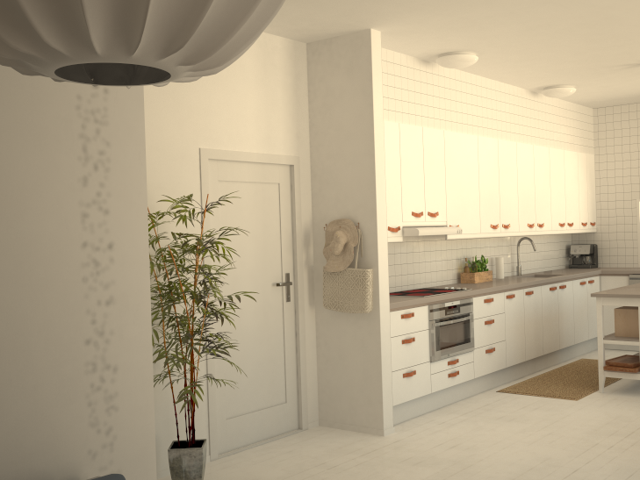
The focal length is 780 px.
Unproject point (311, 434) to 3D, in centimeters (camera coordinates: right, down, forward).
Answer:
(-6, 141, 566)

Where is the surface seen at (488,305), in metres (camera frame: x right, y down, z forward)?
(1.50, 0.58, 6.84)

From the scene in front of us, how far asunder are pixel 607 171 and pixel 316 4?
18.8 feet

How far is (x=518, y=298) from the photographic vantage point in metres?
7.29

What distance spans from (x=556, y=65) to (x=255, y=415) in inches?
159

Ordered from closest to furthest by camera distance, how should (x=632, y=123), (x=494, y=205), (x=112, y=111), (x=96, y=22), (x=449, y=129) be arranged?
(x=96, y=22) < (x=112, y=111) < (x=449, y=129) < (x=494, y=205) < (x=632, y=123)

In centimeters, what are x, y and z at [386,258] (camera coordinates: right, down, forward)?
(48, 13, 559)

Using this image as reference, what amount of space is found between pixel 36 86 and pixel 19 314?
2.19 feet

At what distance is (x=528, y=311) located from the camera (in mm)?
7457

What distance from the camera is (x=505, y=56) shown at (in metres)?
6.48

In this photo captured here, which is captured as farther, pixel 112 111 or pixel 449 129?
pixel 449 129

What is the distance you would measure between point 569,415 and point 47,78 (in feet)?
15.8

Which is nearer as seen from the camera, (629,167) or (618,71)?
(618,71)

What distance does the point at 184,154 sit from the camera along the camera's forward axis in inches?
197

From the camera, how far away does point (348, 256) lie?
5.60 metres

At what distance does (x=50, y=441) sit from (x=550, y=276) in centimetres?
692

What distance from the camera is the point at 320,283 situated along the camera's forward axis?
587 centimetres

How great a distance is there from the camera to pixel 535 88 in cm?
798

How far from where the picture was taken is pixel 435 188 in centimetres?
662

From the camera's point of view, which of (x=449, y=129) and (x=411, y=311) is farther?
(x=449, y=129)

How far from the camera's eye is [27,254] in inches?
90.7

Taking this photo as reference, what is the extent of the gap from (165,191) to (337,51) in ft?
5.72

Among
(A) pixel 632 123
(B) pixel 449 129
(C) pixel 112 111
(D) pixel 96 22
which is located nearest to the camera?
(D) pixel 96 22
